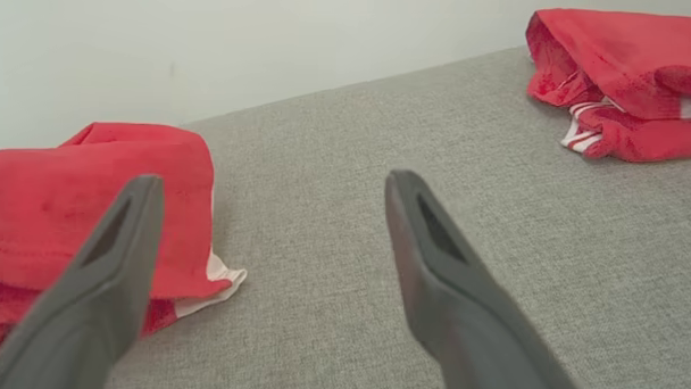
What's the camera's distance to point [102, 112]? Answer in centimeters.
~60.0 cm
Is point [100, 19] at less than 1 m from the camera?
yes
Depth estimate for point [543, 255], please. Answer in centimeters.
~24.8 cm
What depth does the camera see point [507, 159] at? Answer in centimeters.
~30.9 cm
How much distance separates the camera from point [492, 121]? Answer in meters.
~0.350 m
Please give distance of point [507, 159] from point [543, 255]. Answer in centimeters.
~7.6 cm
